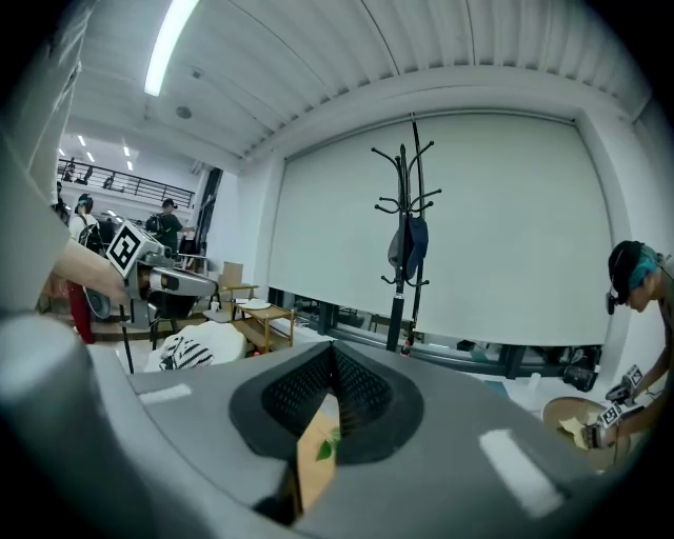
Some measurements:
From the camera's viewpoint, the closer of the spot at pixel (271,234) and the spot at pixel (392,118) is the spot at pixel (392,118).
In this image, the spot at pixel (265,288) is behind the spot at pixel (441,216) by roughly 94cm.
Measured point to point, the spot at pixel (441,216) and the spot at pixel (384,215) are 42cm apart.
Checking the spot at pixel (384,215) against the spot at pixel (212,151), the farther from the camera turns out to be the spot at pixel (212,151).
In camera coordinates, the spot at pixel (297,191) has a depth of 178cm.
In the real scene, the spot at pixel (297,191) and the spot at pixel (271,234) are separated by 63cm, point to point.
